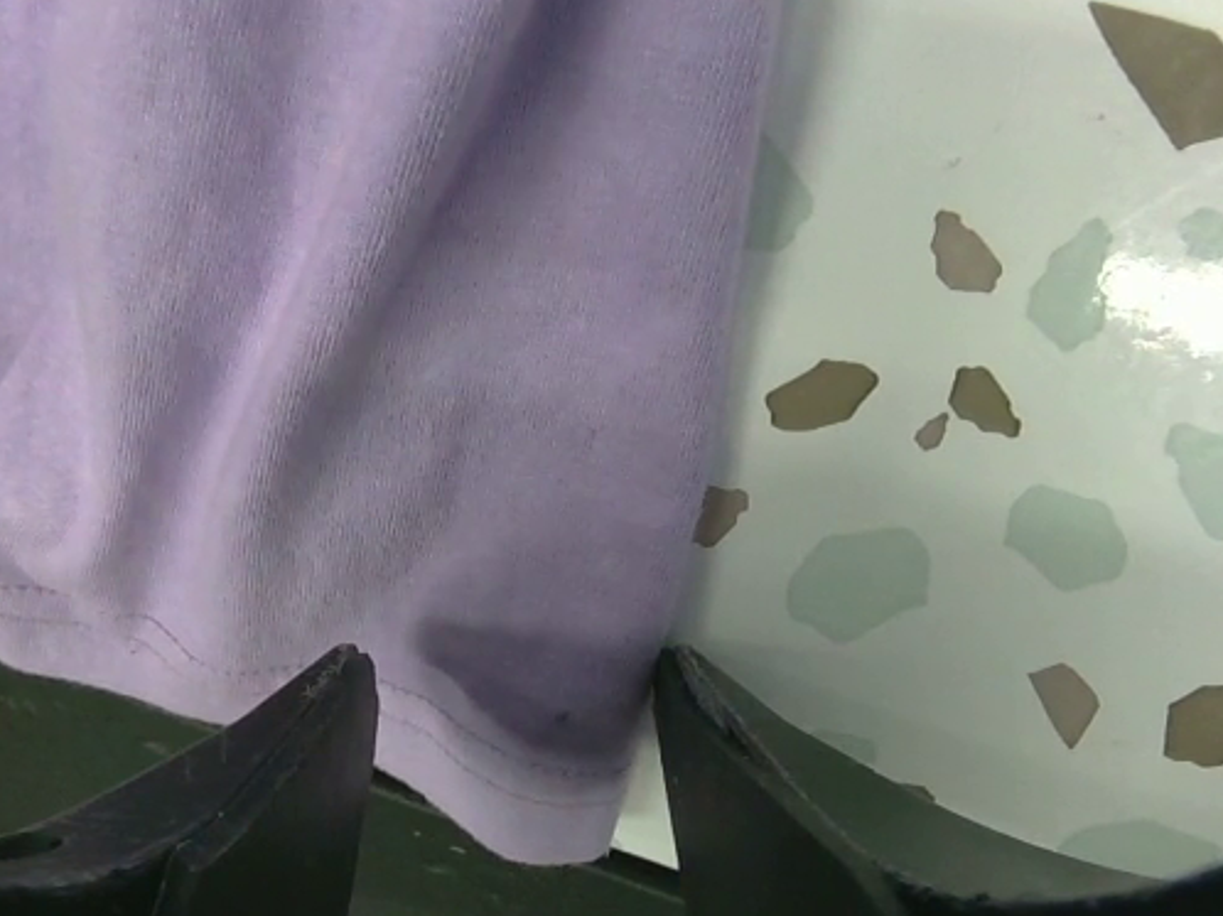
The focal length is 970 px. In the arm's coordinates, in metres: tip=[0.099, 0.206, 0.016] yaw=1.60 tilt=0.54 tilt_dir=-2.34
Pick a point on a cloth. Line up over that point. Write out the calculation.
Cloth: pixel (227, 315)
Going straight down, the gripper lands at: (520, 660)
Gap right in the picture ≈ -0.039 m
Gap up in the picture ≈ 0.053 m
Picture right, in the arm's axes = (cos(yaw), sin(yaw)) = (cos(1.60), sin(1.60)) = (-0.029, 1.000)
Picture up, in the arm's axes = (-sin(yaw), cos(yaw)) = (-1.000, -0.029)
Move = gap right × picture right + gap up × picture up = -0.039 × (-0.029, 1.000) + 0.053 × (-1.000, -0.029) = (-0.052, -0.041) m
Goal = tip + move = (0.099, 0.206) + (-0.052, -0.041) = (0.047, 0.165) m
Distance to move = √((-0.052)² + (-0.041)²) = 0.066 m
Lined up before moving (within 0.02 m)? 0.066 ≥ 0.02, so no
